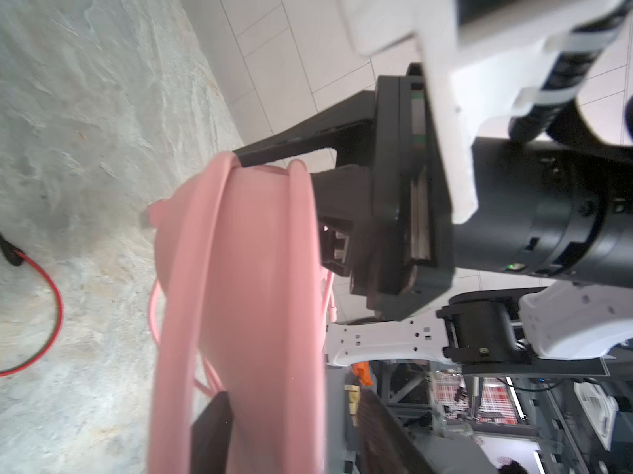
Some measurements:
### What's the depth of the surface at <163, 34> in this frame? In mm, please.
460 millimetres

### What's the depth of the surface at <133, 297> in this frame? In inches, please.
12.4 inches

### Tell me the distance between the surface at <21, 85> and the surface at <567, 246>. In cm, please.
45.7 centimetres

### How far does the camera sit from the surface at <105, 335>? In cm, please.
27.7 centimetres

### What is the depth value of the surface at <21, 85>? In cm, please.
25.9 centimetres

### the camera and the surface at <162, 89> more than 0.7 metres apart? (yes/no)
No

